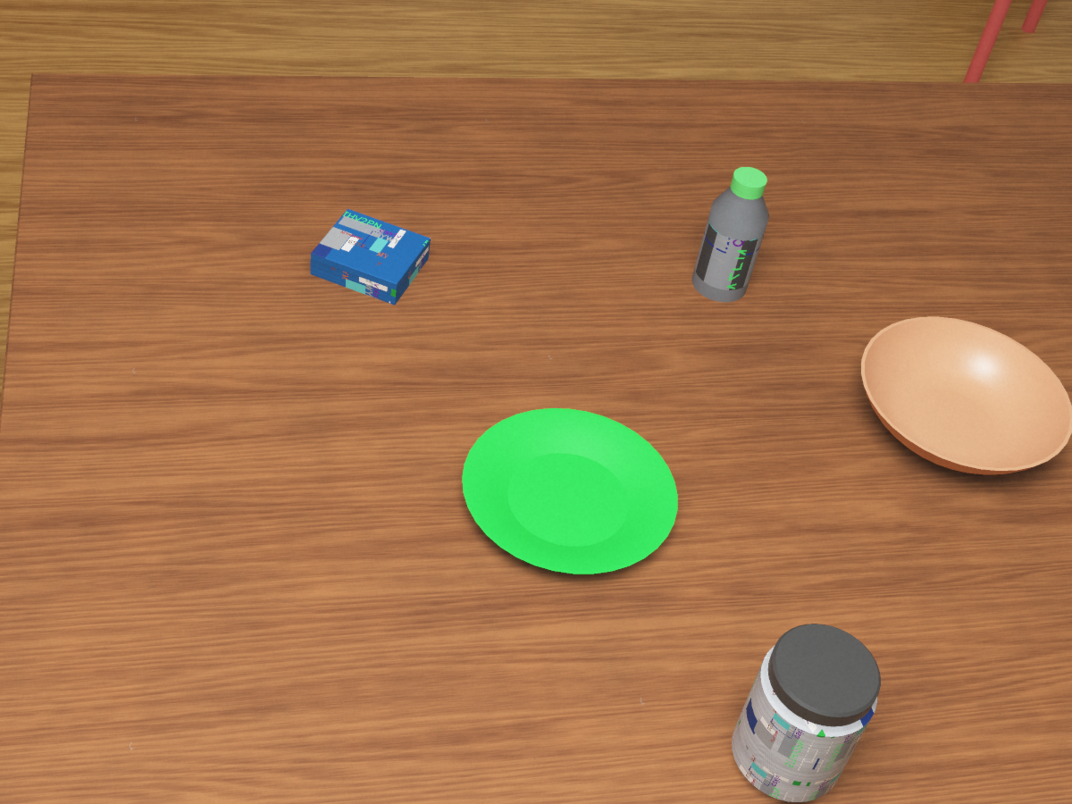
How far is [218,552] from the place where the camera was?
3.536 ft

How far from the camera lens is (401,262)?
1293 millimetres

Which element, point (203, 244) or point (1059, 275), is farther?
point (1059, 275)

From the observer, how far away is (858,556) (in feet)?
3.80

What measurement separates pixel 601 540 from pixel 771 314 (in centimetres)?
33.5

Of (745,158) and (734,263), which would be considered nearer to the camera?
(734,263)

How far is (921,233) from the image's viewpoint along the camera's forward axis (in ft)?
4.82

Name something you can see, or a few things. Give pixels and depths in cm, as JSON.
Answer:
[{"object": "bowl", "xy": [966, 396], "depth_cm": 130.1}, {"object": "plate", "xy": [570, 490], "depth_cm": 116.1}]

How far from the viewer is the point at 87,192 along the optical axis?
1.34 m

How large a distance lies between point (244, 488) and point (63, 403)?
0.552ft

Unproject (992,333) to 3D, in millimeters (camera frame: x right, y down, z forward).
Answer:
(409, -61, 1306)

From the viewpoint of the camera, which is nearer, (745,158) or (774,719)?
(774,719)

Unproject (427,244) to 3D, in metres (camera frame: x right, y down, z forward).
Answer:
(-0.098, -0.143, 1.320)

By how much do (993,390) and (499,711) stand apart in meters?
0.57

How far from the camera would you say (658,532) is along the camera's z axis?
1126 millimetres

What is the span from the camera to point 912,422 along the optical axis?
1269mm

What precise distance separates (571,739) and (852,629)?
245mm

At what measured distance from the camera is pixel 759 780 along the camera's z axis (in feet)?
3.23
